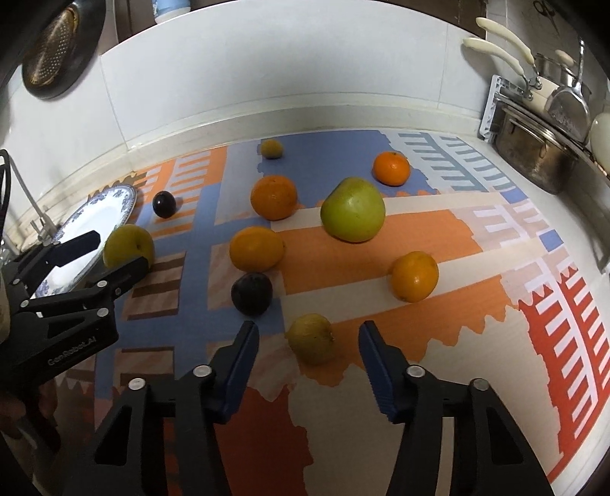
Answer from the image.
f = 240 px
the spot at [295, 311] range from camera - 15.0 cm
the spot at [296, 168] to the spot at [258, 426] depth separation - 15.6 cm
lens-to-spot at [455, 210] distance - 21.1 cm
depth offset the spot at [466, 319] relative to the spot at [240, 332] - 4.0 cm
